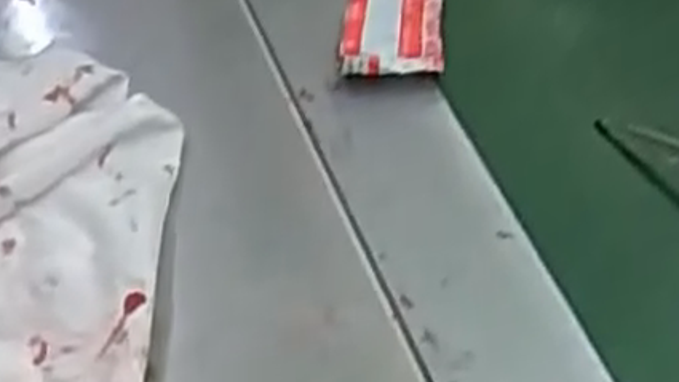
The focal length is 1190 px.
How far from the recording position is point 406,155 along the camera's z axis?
41.0 centimetres

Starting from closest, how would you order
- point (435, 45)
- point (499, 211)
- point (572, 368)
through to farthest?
point (572, 368)
point (499, 211)
point (435, 45)

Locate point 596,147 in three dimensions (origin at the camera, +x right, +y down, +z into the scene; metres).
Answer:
(0.088, -0.015, 0.412)

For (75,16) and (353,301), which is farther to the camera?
(75,16)

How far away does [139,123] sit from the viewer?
0.402 metres

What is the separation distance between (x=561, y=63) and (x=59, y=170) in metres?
0.184

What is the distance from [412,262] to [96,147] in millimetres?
112

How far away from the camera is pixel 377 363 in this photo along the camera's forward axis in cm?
35.6

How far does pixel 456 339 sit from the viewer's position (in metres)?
0.362

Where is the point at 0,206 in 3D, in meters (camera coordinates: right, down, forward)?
(-0.110, 0.005, 0.388)

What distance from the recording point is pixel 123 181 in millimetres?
389

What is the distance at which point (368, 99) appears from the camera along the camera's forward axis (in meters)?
0.425

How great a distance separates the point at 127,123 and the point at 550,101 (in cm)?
14.9

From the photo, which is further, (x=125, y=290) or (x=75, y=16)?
(x=75, y=16)

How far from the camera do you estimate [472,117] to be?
1.377 feet

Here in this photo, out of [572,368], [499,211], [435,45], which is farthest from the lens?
[435,45]

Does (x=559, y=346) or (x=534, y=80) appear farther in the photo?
(x=534, y=80)

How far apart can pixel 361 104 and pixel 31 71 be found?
0.385ft

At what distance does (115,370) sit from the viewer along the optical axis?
34.9 cm

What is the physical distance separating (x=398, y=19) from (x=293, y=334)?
0.128 meters

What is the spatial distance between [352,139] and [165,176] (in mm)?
69

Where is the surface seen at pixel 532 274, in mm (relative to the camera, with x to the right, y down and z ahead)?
(60, 26, 371)

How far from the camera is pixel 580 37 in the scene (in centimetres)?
44.4
